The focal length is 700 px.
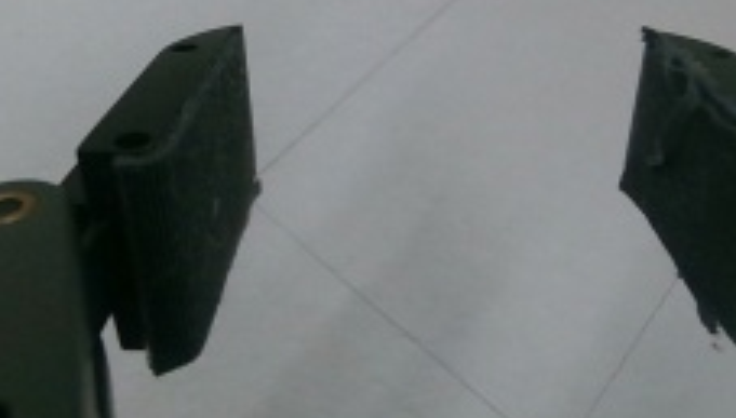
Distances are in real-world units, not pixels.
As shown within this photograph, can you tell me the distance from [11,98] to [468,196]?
0.389 ft

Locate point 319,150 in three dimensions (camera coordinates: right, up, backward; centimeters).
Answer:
(-1.2, 1.5, -17.6)

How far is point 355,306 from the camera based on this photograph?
0.524 feet

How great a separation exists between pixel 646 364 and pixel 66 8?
0.175m

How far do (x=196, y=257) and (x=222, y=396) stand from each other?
0.072 m

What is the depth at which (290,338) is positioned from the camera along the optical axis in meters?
0.156

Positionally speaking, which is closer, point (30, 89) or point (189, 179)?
point (189, 179)

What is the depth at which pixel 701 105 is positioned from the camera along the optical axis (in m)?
0.089

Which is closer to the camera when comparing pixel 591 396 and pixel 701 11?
pixel 591 396

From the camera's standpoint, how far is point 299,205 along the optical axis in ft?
0.556

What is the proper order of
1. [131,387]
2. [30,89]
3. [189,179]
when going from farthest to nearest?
[30,89] > [131,387] > [189,179]

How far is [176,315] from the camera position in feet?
0.281

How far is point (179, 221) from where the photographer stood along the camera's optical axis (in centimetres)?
8.1

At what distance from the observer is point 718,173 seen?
86 mm

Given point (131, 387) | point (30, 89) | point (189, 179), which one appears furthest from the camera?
point (30, 89)

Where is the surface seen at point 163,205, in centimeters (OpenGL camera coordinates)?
(-2.2, 0.0, -7.8)

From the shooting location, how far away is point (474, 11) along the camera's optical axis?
0.197m

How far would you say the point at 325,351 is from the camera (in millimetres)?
155

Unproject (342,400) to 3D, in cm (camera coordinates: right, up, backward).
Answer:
(-0.5, -4.0, -15.1)

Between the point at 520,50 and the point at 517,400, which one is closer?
the point at 517,400

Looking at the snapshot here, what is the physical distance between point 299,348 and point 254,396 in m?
0.013

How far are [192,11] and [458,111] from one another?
79 mm
